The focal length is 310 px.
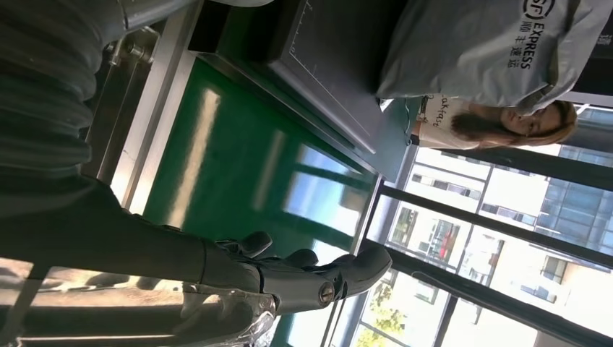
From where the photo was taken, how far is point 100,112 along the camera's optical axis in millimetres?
270

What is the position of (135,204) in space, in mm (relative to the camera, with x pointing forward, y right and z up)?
(317, -174, -27)

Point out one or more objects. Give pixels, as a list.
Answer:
- machine plate [340, 72]
- package [491, 50]

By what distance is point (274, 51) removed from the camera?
286mm

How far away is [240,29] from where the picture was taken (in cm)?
28.4

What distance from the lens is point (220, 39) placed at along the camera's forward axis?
27.4 cm

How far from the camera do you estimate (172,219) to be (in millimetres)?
363

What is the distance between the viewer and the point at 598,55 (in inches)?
17.17

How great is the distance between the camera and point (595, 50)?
438mm

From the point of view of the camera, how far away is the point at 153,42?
28.2cm
